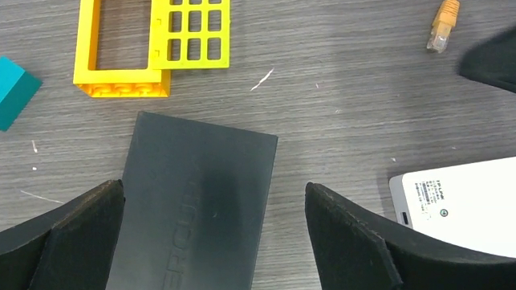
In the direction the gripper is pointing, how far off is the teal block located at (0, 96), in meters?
0.112

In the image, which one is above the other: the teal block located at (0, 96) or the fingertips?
the teal block located at (0, 96)

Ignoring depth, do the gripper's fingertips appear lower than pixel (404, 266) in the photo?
no

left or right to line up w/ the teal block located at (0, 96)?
left

